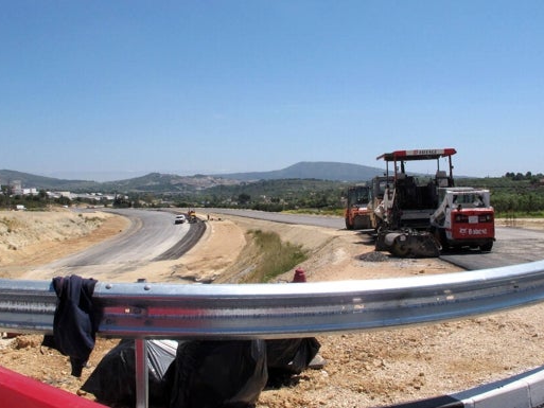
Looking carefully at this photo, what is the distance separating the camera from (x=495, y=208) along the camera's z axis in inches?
1970

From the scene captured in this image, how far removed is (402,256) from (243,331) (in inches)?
542

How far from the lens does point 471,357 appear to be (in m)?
5.24

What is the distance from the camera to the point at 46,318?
3.49m

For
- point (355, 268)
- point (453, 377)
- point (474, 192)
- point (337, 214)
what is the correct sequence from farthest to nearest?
1. point (337, 214)
2. point (474, 192)
3. point (355, 268)
4. point (453, 377)

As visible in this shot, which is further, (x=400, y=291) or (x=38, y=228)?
(x=38, y=228)

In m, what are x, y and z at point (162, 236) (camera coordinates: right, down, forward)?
(-14.25, 4.30, 72.95)

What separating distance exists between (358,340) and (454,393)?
5.70ft

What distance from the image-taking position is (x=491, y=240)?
17.3 m

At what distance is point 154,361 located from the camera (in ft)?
13.2

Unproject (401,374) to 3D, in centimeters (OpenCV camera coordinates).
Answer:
(110, 145, 476)

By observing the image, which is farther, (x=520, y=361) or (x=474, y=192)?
(x=474, y=192)

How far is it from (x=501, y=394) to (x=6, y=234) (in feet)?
215

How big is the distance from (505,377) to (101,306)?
3288 millimetres

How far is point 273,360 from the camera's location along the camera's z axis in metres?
4.55

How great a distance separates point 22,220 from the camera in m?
70.3

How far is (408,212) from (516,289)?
15.0 meters

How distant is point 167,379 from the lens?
12.9ft

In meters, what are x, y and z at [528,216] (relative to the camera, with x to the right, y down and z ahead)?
(19.39, 0.96, 42.20)

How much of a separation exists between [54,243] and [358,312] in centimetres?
7274

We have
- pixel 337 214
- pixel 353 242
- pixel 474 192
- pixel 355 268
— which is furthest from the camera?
pixel 337 214

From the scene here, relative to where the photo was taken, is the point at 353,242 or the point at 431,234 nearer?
the point at 431,234

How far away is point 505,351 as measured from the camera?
544 centimetres
